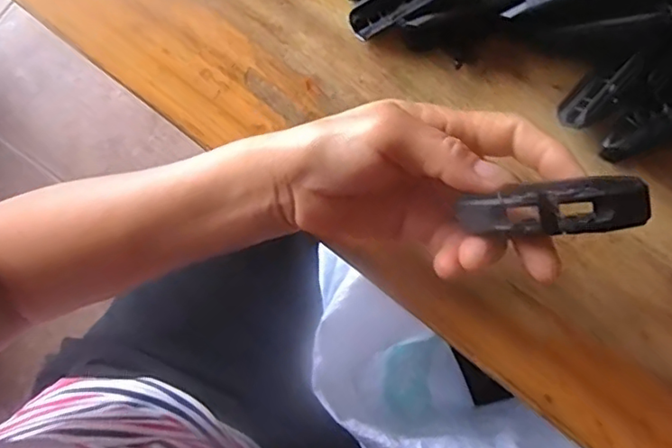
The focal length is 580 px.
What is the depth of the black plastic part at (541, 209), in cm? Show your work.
Endpoints: (455, 216), (650, 200)
Physical size ≈ 7.8 cm
Size in pixels = √((650 - 455)² + (216 - 200)²) = 196 px
Depth = focal length · physical size / size in pixels = 580 · 7.8 / 196 = 23.1 cm
